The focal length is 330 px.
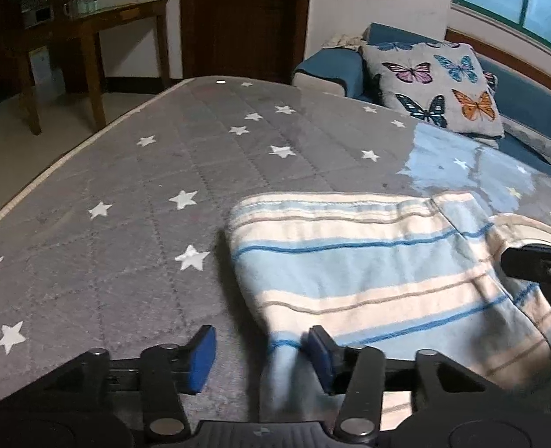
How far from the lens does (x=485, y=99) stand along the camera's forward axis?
1204 millimetres

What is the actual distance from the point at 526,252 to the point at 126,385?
20.4 centimetres

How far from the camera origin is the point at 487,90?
1213 mm

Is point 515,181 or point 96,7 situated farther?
point 96,7

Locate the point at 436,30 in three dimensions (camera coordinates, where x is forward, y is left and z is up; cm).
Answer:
(144.4, -91.0, 111.6)

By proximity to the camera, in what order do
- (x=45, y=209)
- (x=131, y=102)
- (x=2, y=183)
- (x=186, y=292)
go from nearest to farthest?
(x=186, y=292)
(x=45, y=209)
(x=2, y=183)
(x=131, y=102)

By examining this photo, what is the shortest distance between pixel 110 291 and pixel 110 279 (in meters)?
0.011

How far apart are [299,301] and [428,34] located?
75.68 inches

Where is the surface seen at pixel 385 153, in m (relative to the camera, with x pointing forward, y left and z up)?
(0.369, -0.131, 0.086)

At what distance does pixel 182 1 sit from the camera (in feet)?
5.818

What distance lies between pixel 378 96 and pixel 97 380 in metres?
1.478

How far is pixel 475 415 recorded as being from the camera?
0.174 feet

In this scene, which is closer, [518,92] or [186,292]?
[186,292]

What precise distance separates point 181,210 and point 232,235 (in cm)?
7.4

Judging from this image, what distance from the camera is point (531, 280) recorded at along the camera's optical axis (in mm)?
143

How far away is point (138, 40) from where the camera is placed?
2.034 m

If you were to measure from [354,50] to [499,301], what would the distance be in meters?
1.512

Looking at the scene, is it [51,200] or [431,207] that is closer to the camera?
[431,207]

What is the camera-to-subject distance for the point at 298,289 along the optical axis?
7.26 inches

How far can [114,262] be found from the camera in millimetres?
218

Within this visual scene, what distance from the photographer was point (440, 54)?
1.251 meters

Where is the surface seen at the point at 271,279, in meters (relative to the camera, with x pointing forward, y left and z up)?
(0.183, 0.002, -0.031)

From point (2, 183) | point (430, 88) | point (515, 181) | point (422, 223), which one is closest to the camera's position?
point (422, 223)
